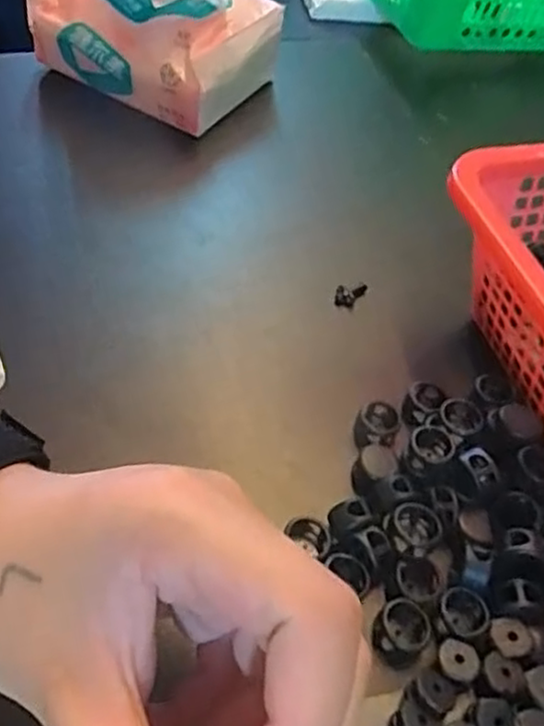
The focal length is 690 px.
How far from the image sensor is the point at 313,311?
341 mm

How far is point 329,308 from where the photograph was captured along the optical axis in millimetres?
344

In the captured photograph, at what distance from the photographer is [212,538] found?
0.146m

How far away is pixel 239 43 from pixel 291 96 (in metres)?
0.067

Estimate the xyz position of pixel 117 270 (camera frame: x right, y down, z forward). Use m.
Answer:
(-0.080, -0.047, 0.336)

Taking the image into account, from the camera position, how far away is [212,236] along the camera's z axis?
1.191ft

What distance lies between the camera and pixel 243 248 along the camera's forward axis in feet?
1.177

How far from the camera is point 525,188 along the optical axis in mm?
327

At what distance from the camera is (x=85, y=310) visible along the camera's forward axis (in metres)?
0.317

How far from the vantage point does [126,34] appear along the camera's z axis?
1.309 feet

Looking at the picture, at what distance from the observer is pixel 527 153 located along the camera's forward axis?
314mm

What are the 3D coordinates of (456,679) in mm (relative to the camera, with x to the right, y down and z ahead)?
(55, 100, 235)

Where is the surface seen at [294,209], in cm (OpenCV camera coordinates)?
(0.9, -8.7, 38.6)
